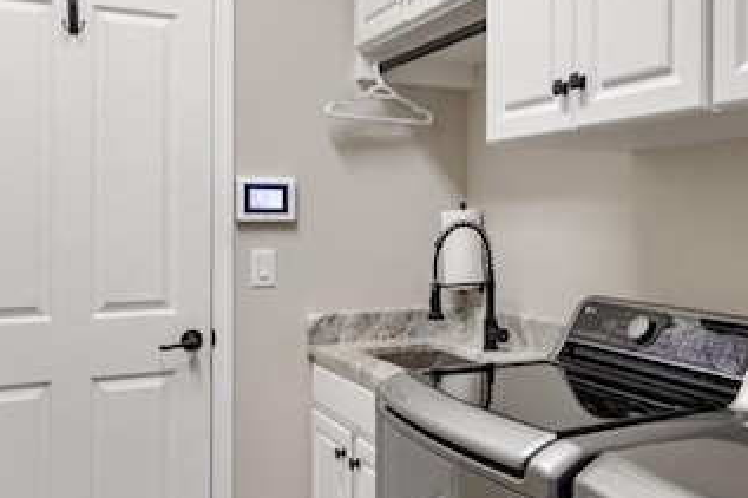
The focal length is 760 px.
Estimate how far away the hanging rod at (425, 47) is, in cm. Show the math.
Endpoints: (377, 69), (486, 24)
True size ≈ 36.7 cm
Size in the image = √((486 − 377)² + (69 − 24)²) = 118 px
Depth = focal length × true size / size in the image = 760 × 36.7 / 118 = 236.4 cm
